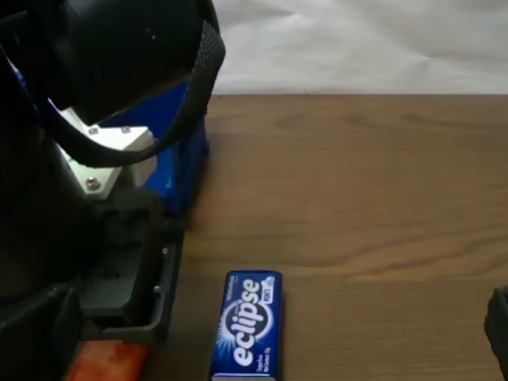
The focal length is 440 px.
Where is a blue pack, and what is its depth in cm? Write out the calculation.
Location: (246, 355)
Opposite edges: (218, 327), (280, 329)
Size in the image = sqrt((280 - 218)^2 + (329 - 327)^2) = 62 px
Real size: about 3.7 cm
Distance = focal length * real size / size in the image = 440 * 3.7 / 62 = 26.3 cm
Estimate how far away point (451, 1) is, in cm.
55.0
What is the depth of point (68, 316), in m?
0.092
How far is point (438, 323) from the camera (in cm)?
29.0
